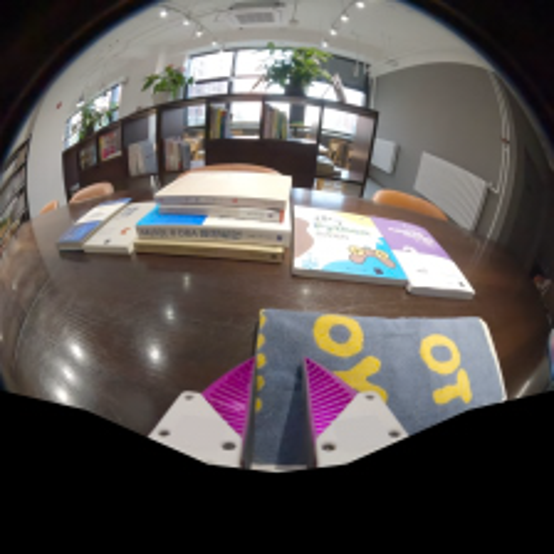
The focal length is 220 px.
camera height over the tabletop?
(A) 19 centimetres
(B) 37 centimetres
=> A
